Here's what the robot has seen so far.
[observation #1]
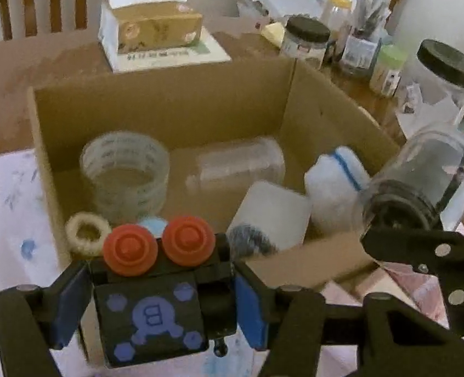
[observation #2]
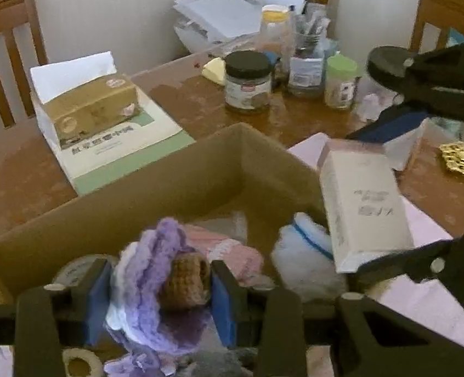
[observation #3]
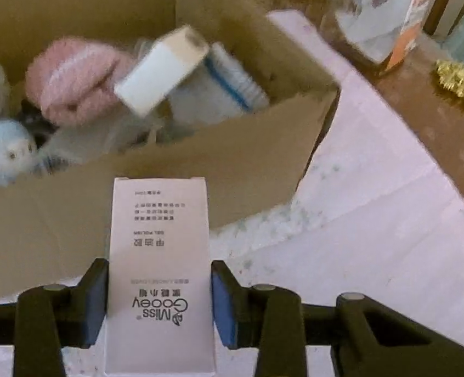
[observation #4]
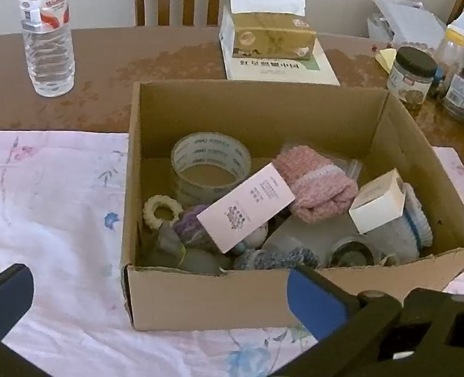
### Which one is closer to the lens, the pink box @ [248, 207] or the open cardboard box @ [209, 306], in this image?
the open cardboard box

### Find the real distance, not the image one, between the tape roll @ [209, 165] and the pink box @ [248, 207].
about 139 mm

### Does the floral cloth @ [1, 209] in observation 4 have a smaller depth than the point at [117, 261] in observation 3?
no

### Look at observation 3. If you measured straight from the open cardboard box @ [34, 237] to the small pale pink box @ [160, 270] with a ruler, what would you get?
about 77 mm

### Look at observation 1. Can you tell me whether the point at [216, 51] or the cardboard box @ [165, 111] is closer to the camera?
the cardboard box @ [165, 111]

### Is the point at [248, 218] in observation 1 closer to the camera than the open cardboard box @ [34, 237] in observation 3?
no

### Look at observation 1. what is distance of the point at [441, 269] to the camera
about 150 mm

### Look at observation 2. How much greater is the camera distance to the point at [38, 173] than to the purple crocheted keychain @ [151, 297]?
about 394 mm

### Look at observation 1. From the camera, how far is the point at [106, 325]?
about 126 mm

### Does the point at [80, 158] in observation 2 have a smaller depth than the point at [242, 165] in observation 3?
no

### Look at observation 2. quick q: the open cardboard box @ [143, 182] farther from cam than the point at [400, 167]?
no

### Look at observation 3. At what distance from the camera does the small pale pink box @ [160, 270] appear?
about 144 mm

